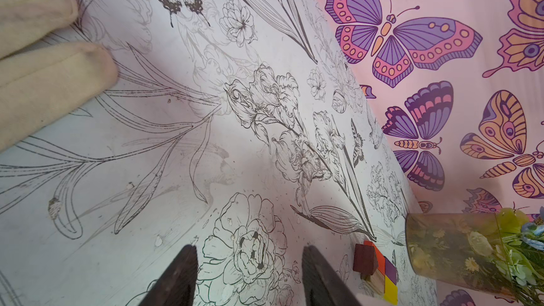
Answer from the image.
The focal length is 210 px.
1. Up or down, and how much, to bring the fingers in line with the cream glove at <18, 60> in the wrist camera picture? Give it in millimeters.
71 up
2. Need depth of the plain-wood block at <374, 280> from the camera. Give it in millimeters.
354
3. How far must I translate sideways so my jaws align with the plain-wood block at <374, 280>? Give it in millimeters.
206 right
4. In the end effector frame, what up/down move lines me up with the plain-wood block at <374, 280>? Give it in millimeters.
272 down
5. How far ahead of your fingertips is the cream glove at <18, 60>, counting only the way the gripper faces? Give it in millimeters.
62
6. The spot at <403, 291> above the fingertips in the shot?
no
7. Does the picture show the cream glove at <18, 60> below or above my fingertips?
above
